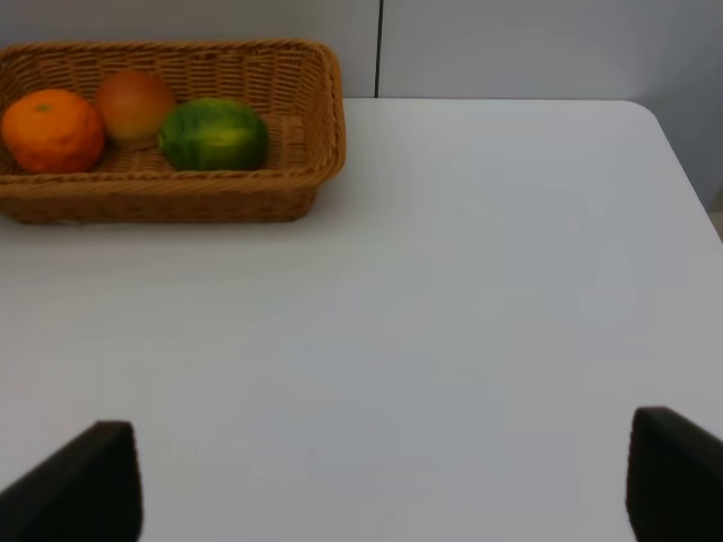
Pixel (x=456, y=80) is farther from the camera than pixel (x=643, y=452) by 55.7 centimetres.
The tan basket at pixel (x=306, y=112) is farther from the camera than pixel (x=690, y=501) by 52.6 centimetres.
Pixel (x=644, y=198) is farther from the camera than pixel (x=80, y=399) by 15.2 centimetres.
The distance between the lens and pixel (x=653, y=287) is 50.8 centimetres.
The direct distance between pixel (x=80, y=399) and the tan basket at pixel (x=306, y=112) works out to 32.4 centimetres.
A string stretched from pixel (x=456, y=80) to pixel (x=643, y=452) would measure 60.1 centimetres.
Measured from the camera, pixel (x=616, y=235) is 54.7 centimetres away.
